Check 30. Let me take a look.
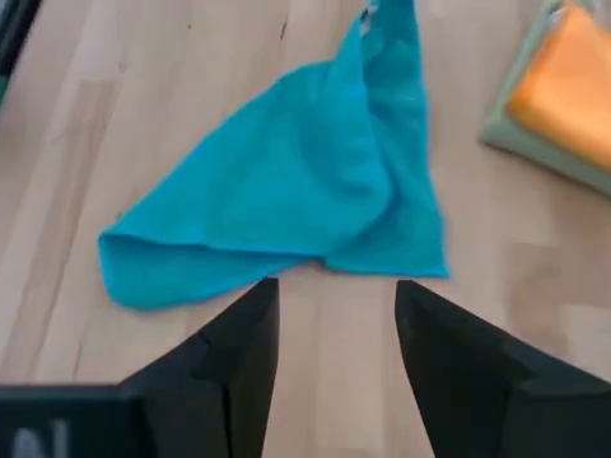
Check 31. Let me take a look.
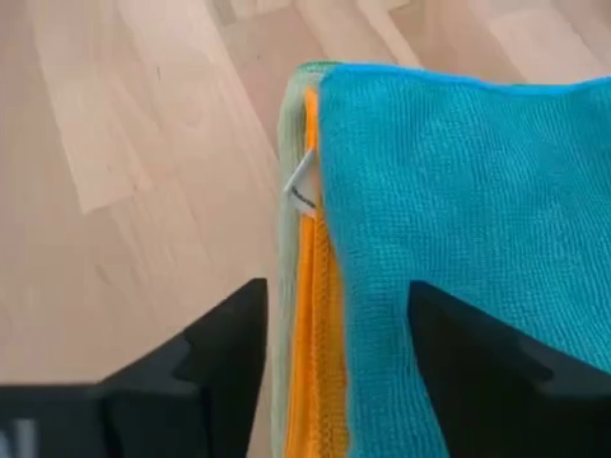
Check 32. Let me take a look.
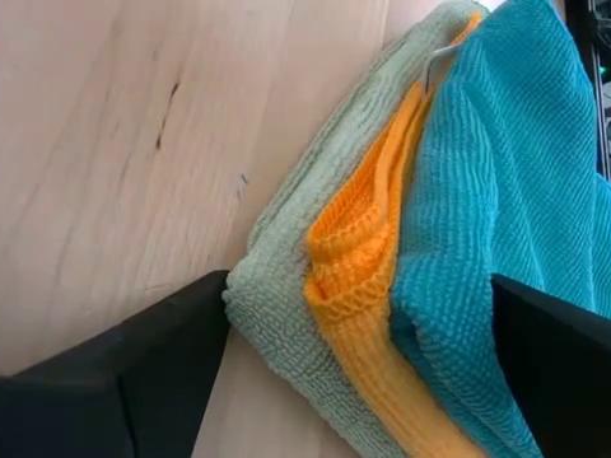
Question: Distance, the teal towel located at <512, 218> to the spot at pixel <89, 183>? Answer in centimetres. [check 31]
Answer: around 18 centimetres

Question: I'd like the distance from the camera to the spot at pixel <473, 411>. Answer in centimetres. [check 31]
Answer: around 7 centimetres

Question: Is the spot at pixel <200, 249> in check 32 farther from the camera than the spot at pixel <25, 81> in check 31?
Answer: no

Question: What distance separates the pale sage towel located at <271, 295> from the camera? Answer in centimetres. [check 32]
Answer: around 10 centimetres

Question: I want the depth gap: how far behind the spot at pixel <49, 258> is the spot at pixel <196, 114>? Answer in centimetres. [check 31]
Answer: around 3 centimetres

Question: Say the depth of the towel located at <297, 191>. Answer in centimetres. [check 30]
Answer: around 32 centimetres

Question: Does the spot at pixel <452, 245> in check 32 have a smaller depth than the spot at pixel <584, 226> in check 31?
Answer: yes

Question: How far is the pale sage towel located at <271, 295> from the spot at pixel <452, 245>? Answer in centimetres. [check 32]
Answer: around 4 centimetres

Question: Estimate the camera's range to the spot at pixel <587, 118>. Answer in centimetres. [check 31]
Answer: around 15 centimetres

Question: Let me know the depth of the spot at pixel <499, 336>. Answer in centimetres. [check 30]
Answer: around 7 centimetres

